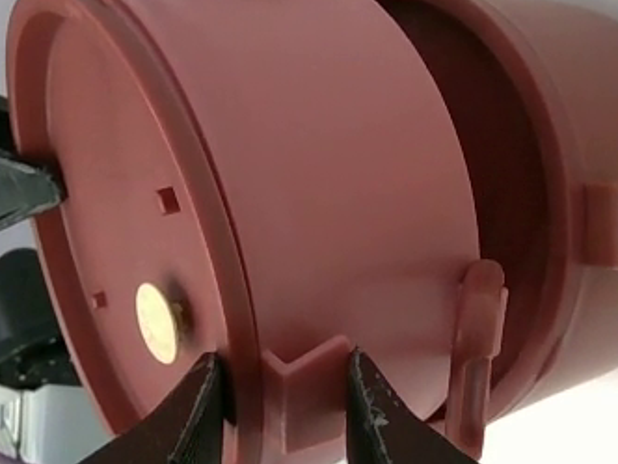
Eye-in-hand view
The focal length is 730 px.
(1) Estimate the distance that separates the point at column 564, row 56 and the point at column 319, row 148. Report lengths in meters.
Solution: about 0.094 meters
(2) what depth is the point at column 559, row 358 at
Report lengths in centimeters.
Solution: about 20.0 centimeters
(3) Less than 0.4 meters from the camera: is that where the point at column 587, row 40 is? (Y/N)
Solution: Y
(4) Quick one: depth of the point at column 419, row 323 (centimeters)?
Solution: about 15.9 centimeters
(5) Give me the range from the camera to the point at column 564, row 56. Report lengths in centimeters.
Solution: about 20.4 centimeters
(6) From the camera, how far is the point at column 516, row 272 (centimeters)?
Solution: about 18.7 centimeters
